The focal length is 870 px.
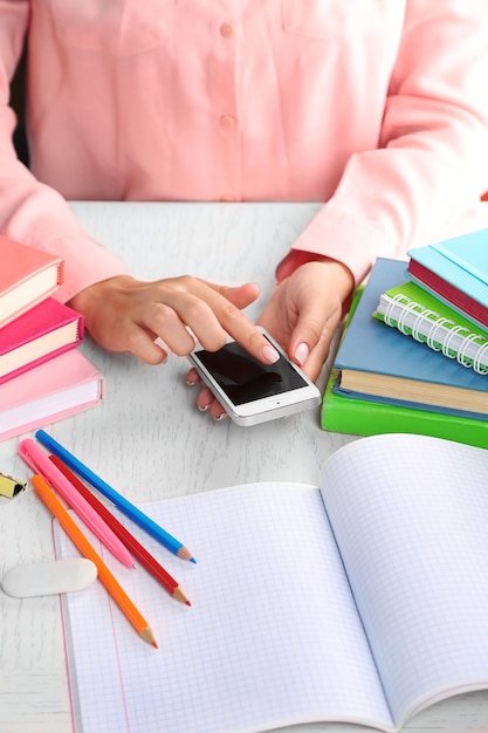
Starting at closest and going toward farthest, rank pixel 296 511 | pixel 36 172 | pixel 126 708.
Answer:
pixel 126 708 < pixel 296 511 < pixel 36 172

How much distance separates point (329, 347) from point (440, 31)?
504 millimetres

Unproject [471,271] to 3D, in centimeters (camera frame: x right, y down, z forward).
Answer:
(20, -9, 79)

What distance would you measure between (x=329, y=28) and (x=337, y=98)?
0.09 meters

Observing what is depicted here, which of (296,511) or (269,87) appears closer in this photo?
(296,511)

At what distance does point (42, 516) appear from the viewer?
0.68 m

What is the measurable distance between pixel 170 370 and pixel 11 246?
19cm

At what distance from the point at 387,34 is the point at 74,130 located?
44 centimetres

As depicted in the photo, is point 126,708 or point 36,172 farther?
point 36,172

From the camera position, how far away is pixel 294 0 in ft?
3.56

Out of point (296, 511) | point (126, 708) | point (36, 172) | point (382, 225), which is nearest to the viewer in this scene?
point (126, 708)

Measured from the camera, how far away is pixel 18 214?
1.00 m

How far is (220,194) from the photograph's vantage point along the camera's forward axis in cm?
122

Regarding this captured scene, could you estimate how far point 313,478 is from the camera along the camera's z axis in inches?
28.7

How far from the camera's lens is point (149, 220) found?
1.10 m

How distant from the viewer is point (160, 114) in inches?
45.4

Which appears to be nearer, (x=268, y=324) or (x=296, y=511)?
(x=296, y=511)

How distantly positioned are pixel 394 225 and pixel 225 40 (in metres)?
0.32

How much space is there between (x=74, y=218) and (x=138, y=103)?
21 cm

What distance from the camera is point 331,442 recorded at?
2.52 feet

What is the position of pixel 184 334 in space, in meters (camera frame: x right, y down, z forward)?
(-0.06, -0.03, 0.82)

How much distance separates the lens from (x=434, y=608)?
1.90ft

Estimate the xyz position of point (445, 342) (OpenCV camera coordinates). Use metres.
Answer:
(0.18, -0.02, 0.77)
